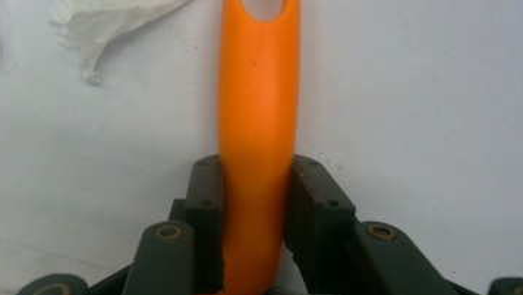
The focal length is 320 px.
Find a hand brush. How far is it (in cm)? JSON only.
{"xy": [257, 104], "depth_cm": 8.2}
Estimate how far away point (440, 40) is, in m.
0.11
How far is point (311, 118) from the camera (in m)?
0.11
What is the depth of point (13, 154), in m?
0.11
